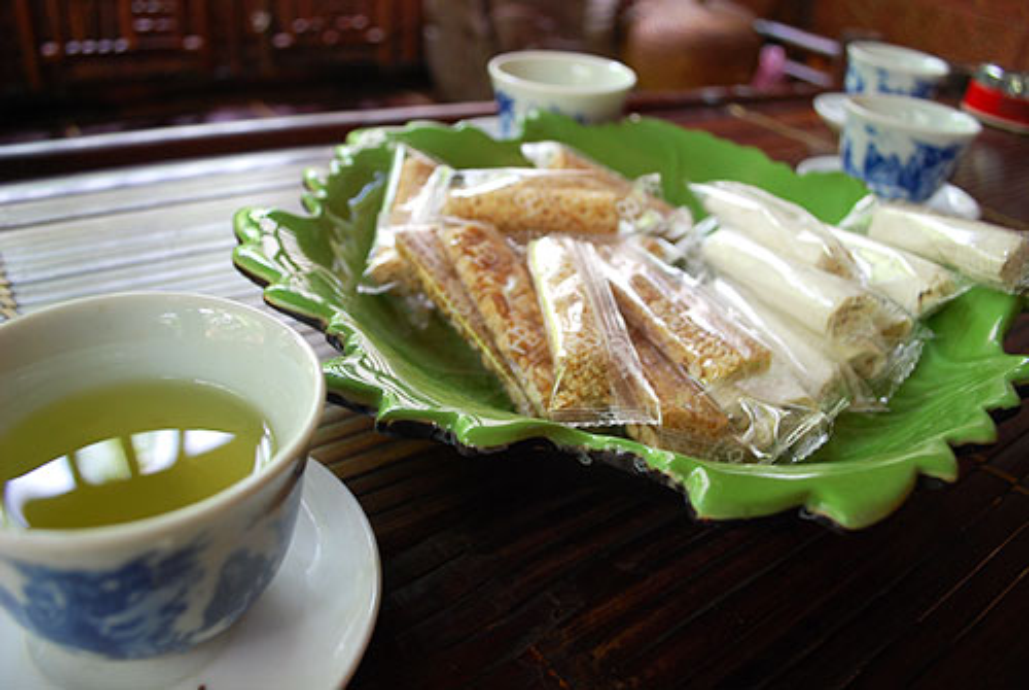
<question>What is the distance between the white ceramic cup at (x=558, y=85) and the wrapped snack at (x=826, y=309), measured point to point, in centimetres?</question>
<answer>23.1cm</answer>
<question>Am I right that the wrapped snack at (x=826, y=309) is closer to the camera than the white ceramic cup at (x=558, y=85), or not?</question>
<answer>yes</answer>
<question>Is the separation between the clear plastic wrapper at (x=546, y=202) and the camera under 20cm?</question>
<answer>no</answer>
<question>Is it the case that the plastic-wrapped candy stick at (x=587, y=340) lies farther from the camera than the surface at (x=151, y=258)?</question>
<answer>no</answer>
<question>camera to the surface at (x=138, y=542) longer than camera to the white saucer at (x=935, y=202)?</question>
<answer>no</answer>
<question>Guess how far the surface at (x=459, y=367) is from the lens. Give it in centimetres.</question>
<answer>33.8cm</answer>
